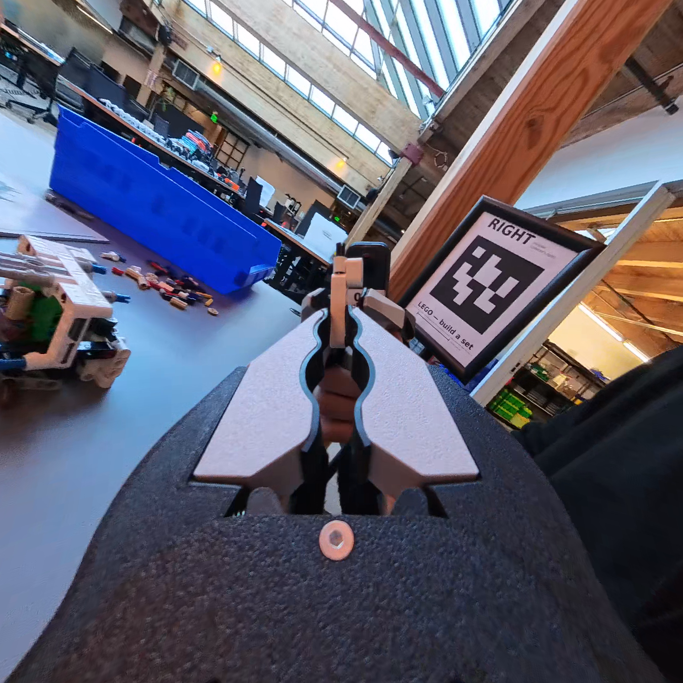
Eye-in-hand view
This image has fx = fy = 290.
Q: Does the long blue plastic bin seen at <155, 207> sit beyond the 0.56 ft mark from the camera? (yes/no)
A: Yes
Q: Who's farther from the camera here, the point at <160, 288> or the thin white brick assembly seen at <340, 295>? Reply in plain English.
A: Seen from the camera, of the point at <160, 288> and the thin white brick assembly seen at <340, 295> the further one is the point at <160, 288>.
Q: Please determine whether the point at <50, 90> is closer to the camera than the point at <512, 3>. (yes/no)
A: No
